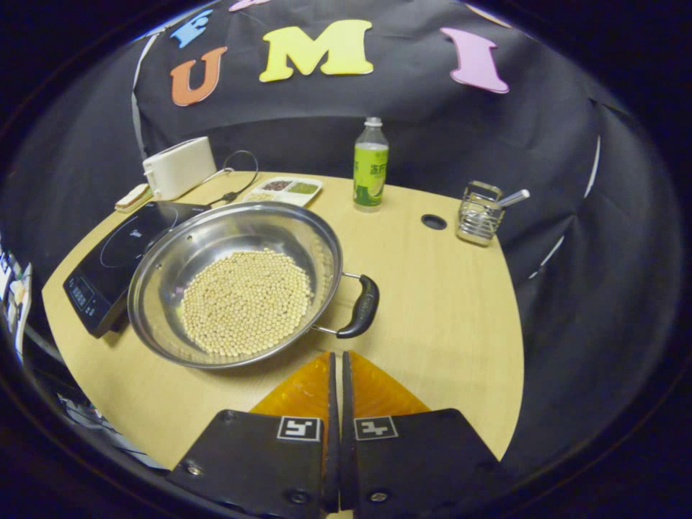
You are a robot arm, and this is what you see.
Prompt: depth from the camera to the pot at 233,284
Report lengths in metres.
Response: about 0.271 m

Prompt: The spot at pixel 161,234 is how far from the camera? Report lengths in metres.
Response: about 0.316 m

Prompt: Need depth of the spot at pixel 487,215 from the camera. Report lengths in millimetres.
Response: about 362 mm

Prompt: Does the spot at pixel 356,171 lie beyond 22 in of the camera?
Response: nope

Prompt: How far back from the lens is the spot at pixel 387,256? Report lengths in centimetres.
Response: about 36.5 cm

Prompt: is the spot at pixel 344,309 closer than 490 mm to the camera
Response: yep

